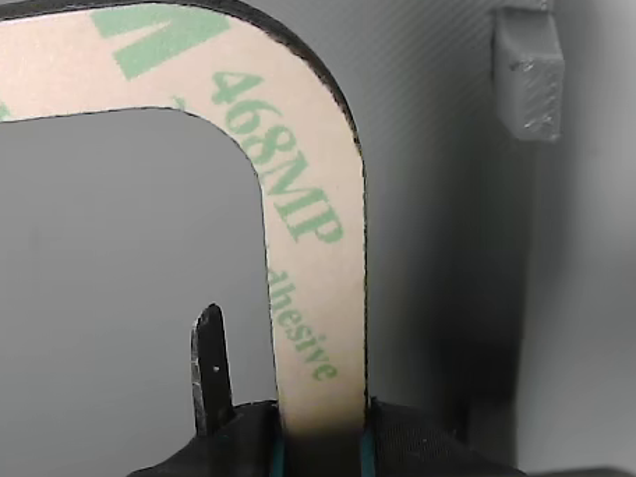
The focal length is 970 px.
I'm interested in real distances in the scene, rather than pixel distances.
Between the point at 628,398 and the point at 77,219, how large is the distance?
0.15 m

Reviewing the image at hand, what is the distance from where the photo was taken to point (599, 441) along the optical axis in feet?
0.80

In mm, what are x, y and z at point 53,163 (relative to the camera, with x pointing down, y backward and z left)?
(-14, -169, 49)

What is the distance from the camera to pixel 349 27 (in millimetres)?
145

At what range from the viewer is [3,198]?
0.17 m

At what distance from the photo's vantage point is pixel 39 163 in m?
0.17

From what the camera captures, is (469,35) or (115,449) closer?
(469,35)

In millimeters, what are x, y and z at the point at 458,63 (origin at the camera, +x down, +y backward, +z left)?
(-27, -145, -21)

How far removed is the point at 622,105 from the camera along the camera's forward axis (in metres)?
0.20

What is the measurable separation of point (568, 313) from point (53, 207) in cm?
12.4

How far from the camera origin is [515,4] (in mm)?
139

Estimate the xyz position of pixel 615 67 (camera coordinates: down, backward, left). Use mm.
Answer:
(-36, -193, -62)

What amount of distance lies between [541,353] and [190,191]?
108 mm

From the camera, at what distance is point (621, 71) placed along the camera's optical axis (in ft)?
0.63

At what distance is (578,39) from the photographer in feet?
0.63

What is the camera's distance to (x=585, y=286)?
22.2 centimetres

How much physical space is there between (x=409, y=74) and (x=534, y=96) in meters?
0.03

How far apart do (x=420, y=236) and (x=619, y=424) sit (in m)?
0.11

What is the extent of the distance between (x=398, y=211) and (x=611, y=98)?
67mm

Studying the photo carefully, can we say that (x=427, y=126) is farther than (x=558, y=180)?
No

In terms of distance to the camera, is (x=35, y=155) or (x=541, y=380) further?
(x=541, y=380)
